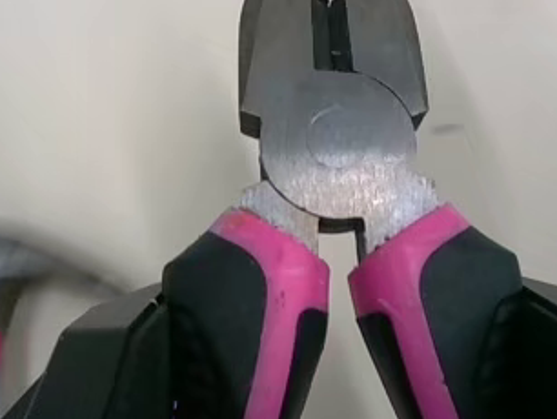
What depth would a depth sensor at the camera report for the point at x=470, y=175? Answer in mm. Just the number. 182
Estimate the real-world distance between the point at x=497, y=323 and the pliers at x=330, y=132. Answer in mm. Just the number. 34
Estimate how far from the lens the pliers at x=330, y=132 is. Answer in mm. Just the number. 100
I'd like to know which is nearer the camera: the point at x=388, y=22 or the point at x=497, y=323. point at x=497, y=323
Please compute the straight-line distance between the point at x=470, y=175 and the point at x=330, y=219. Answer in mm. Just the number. 97
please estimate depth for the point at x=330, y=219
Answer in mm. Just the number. 95
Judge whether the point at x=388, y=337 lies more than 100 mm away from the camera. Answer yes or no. no
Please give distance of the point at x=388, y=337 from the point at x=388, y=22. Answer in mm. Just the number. 48
